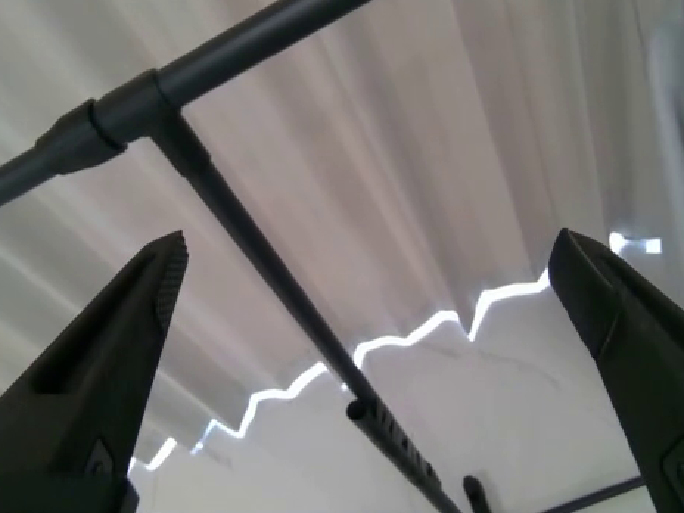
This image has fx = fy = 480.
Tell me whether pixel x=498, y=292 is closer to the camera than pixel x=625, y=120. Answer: nope
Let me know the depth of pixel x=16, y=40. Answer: Looks like 29.4 inches.
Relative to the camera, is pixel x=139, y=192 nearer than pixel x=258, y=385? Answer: yep
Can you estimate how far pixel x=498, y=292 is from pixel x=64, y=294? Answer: roughly 44.2 inches
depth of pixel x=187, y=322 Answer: 46.9 inches or so.
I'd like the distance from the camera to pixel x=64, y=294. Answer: I'd estimate 41.5 inches.
